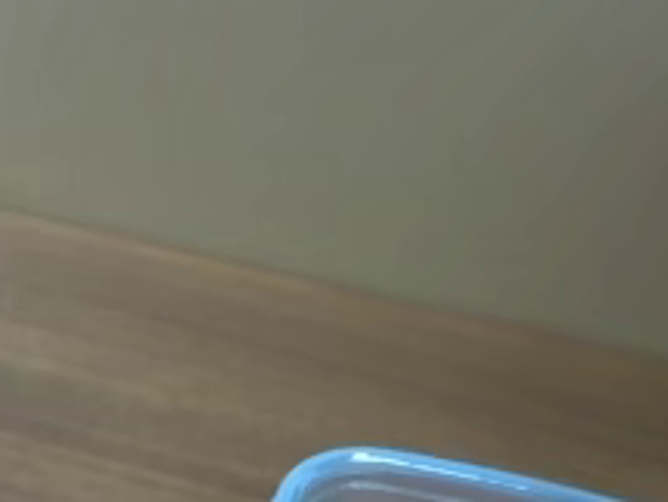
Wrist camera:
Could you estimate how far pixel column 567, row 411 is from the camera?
Around 554 mm
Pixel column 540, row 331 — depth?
Around 639 mm
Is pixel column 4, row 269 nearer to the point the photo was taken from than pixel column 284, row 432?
No
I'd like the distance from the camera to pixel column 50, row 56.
Around 599 mm
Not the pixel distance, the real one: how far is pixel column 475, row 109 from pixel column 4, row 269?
Around 288 mm
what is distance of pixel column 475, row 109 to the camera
Around 595 mm
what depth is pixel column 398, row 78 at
Around 591 mm
